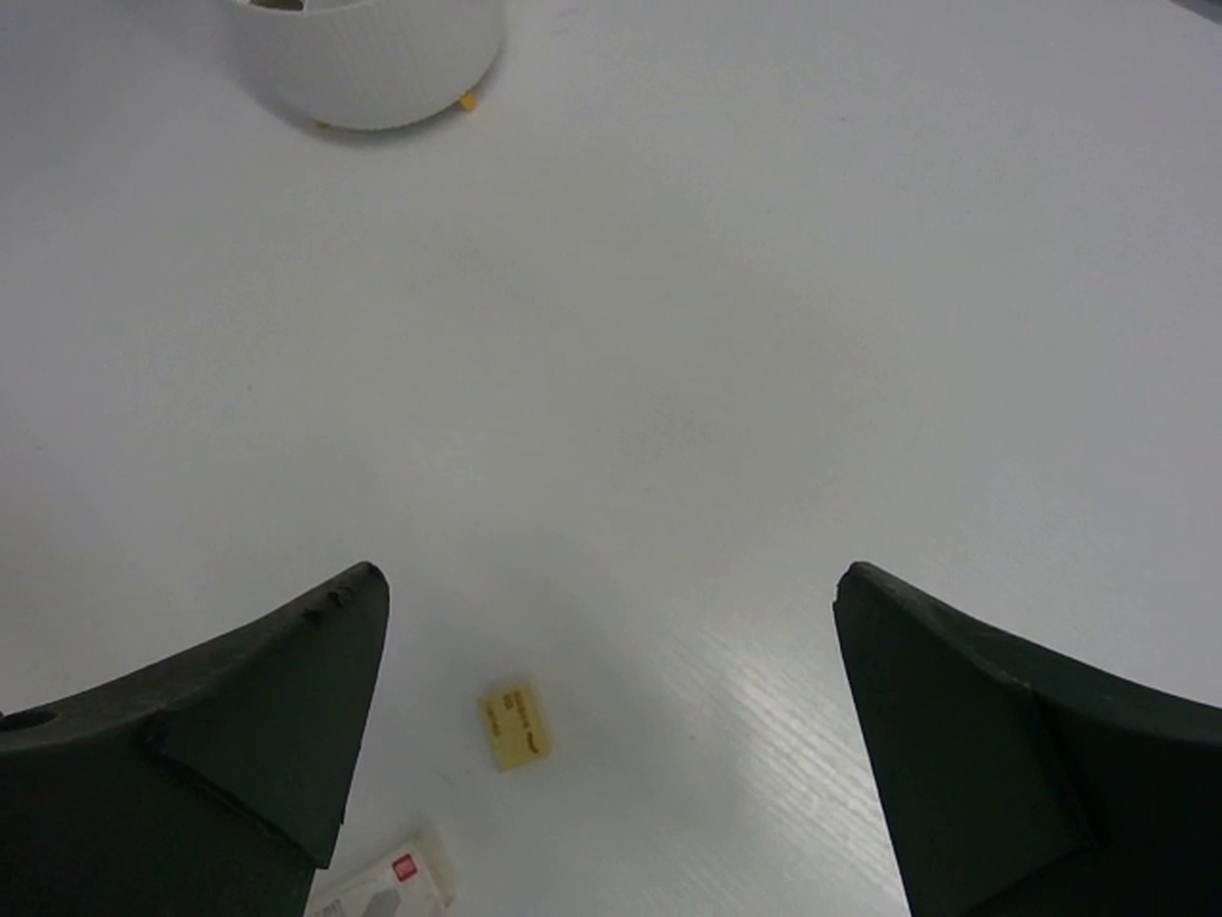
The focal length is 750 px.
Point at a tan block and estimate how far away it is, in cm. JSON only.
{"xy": [512, 725], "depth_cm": 31.5}
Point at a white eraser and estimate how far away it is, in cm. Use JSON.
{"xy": [392, 885], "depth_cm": 29.5}
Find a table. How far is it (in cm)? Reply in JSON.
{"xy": [766, 285], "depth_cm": 38.6}
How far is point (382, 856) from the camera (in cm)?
30.5
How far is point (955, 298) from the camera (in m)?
0.377
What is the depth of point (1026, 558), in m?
0.334
